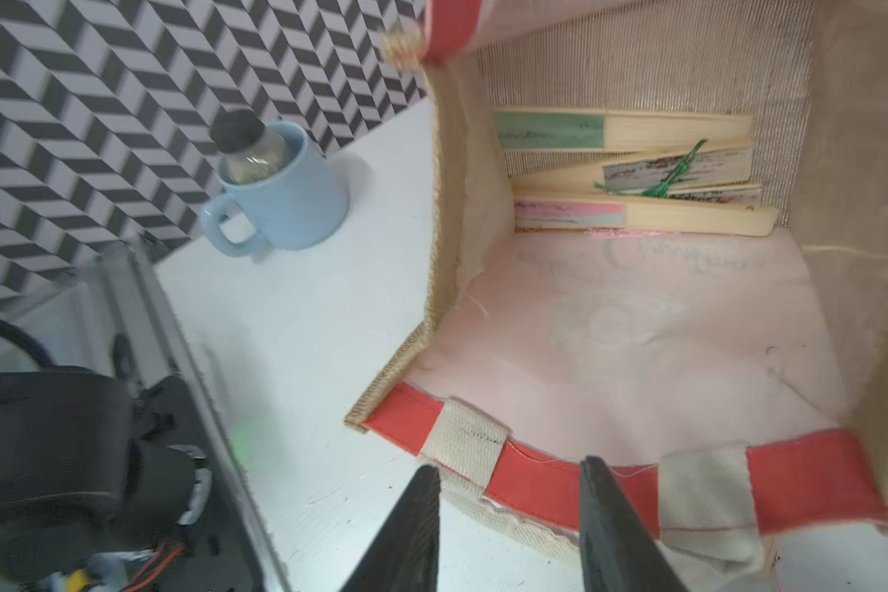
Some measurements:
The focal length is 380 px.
(1) How much approach distance remains between the fingertips and the bag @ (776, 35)?
1. 8 in
2. 14 in
Solution: 1.
(2) Which direction, left or right, aligns the end effector with the bag?
1. left
2. right
Solution: 2.
(3) Please tell me how far I should go up or down in the end effector's frame to center on the bag.
1. 4 in up
2. 4 in down
Solution: 1.
